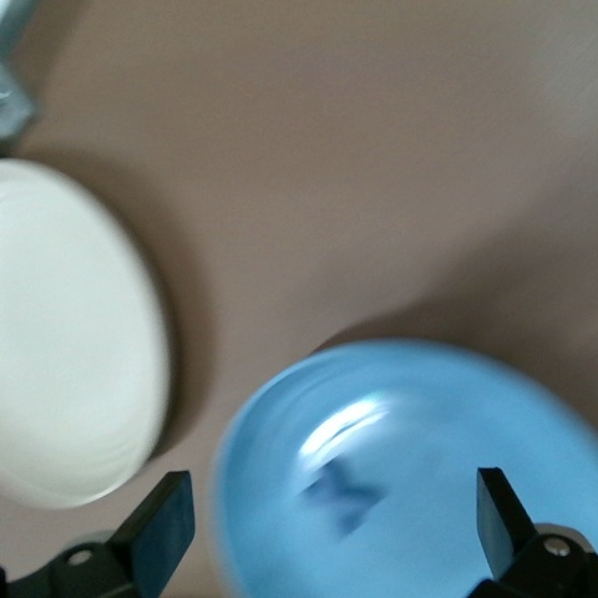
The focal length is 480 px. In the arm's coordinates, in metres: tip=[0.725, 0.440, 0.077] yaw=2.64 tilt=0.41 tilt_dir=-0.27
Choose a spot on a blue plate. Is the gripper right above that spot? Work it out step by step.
Blue plate: pixel (345, 495)
Going straight down, the gripper lands at: (407, 393)
Error right in the picture ≈ -0.036 m
Error up in the picture ≈ -0.065 m
Picture right, in the arm's axes = (cos(yaw), sin(yaw)) = (cos(2.64), sin(2.64)) = (-0.877, 0.481)
Picture up, in the arm's axes = (-sin(yaw), cos(yaw)) = (-0.481, -0.877)
Move = error right * picture right + error up * picture up = -0.036 * (-0.877, 0.481) + (-0.065) * (-0.481, -0.877) = (0.063, 0.040) m
Goal = tip + move = (0.725, 0.440) + (0.063, 0.040) = (0.788, 0.480) m
Distance to move = sqrt(0.063^2 + 0.040^2) = 0.075 m
Lined up (within 0.02 m)? 0.075 >= 0.02, so no
